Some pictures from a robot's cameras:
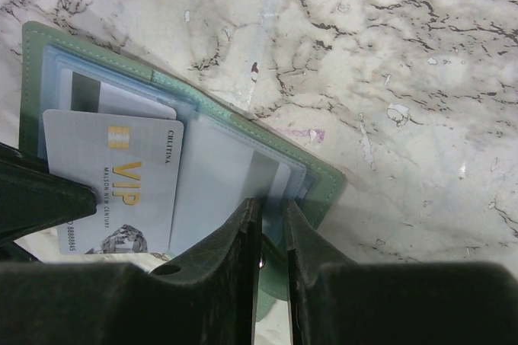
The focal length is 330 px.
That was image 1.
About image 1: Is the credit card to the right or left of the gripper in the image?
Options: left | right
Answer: left
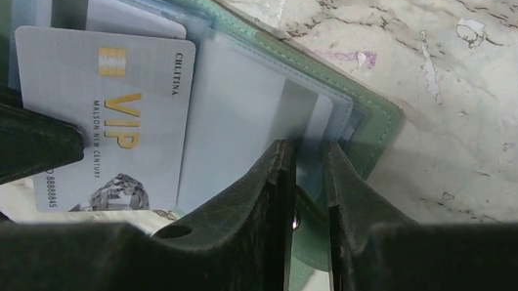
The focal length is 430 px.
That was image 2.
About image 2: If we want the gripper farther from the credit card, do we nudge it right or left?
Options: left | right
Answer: right
